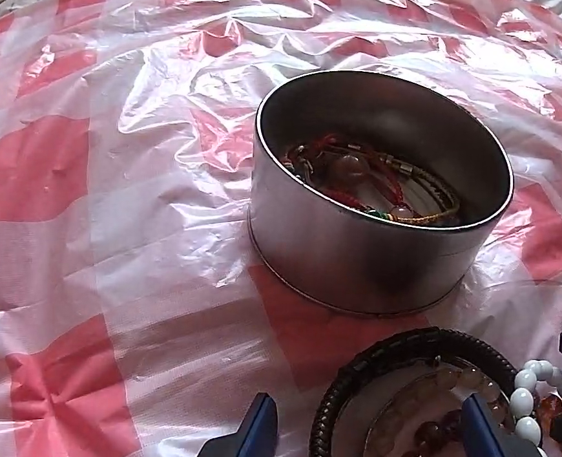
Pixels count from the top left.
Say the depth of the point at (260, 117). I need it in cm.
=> It's 13.7 centimeters away.
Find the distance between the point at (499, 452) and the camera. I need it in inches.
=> I'd say 2.8 inches.
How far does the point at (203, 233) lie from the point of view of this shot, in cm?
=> Estimated at 15.7 centimeters.
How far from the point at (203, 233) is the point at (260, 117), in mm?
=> Best guess: 50 millimeters.
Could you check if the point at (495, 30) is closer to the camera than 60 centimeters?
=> Yes.
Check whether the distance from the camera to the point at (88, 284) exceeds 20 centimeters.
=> No.
